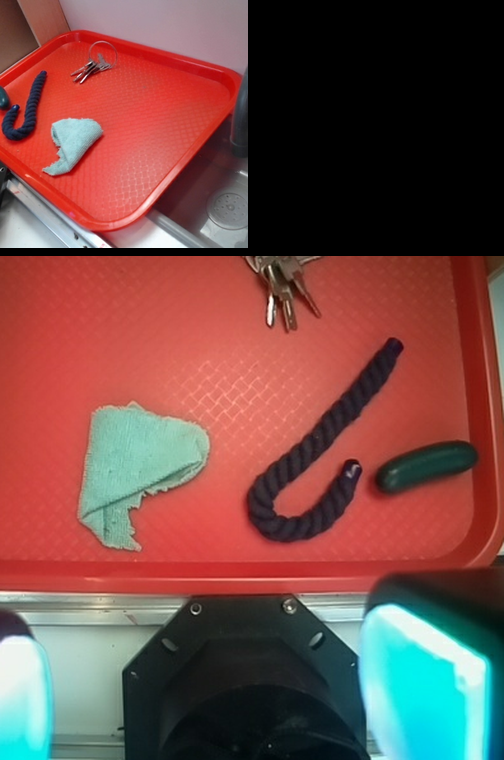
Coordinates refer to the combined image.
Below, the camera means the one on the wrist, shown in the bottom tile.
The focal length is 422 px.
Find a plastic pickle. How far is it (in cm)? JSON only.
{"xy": [428, 466], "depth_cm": 28.4}
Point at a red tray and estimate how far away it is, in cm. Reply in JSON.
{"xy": [14, 308], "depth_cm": 30.7}
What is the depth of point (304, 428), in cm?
30.1
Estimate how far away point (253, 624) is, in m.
0.261
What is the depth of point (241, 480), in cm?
29.6
